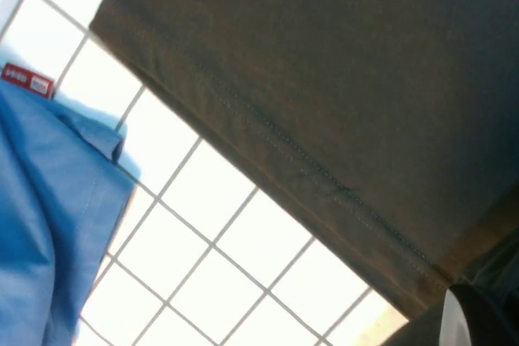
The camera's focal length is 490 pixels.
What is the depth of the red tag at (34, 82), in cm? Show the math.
Real size ≈ 3.1 cm
Endpoints: (3, 68), (53, 90)
Size in the image = sqrt((53 - 3)^2 + (90 - 68)^2) = 55 px
Distance from the camera = focal length * real size / size in the image = 490 * 3.1 / 55 = 27.6 cm
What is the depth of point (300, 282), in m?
0.258
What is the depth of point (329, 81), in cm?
22.6
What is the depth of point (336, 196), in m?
0.237
